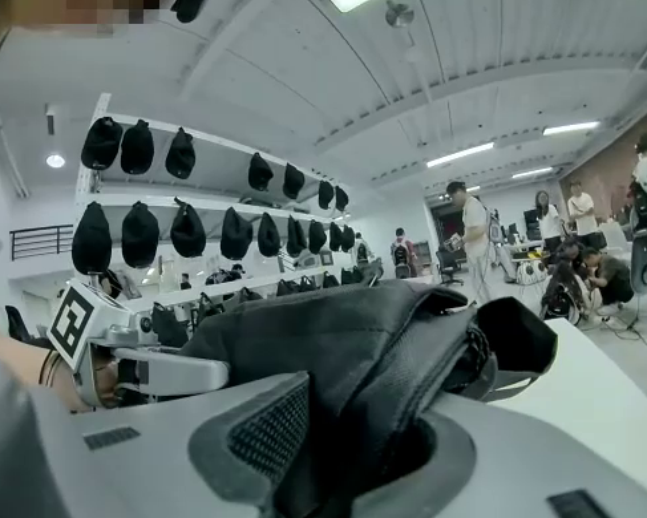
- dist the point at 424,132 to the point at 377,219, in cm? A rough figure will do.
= 254
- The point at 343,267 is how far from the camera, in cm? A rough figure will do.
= 181
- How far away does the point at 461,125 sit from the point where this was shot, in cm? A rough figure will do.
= 265
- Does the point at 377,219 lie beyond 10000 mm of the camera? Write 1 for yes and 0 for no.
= 0
